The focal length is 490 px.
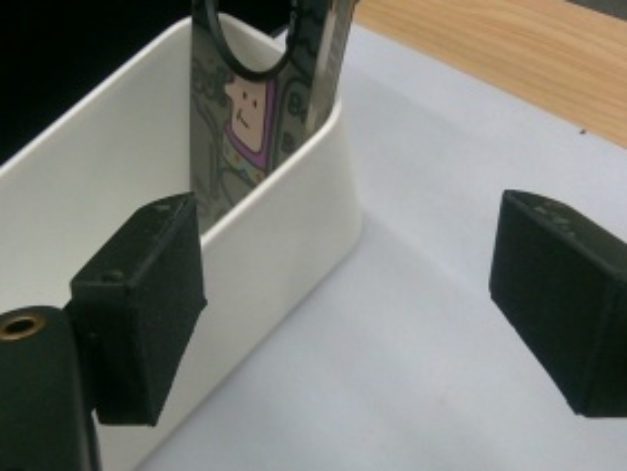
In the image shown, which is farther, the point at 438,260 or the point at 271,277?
the point at 438,260

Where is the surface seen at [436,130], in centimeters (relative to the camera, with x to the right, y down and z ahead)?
(6.8, -5.8, 27.0)

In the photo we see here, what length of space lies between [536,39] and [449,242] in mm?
170

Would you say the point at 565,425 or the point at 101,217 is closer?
the point at 565,425

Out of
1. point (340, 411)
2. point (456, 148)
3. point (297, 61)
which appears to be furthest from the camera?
point (456, 148)

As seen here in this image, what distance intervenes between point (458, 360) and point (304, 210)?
0.095 metres

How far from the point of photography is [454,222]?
9.48 inches

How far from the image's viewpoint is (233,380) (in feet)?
0.748

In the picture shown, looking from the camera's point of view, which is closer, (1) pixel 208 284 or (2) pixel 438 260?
(1) pixel 208 284

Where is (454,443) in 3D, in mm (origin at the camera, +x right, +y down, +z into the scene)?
(57, 84, 194)

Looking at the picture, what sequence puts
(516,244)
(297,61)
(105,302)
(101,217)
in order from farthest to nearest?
(101,217) > (297,61) > (516,244) > (105,302)

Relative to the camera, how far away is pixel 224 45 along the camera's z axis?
18.8 cm

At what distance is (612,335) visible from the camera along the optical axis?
74 millimetres

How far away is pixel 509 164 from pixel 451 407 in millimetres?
126

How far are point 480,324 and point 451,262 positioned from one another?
0.107 feet

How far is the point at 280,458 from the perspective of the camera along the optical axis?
0.678ft

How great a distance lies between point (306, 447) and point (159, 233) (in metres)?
0.152

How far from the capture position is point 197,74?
0.210m

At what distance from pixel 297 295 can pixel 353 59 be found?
16.7 centimetres

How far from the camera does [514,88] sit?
298 millimetres

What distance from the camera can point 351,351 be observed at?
0.222 metres

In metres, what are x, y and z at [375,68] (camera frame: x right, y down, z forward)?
(0.039, -0.104, 0.303)

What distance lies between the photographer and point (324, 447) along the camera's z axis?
204 millimetres
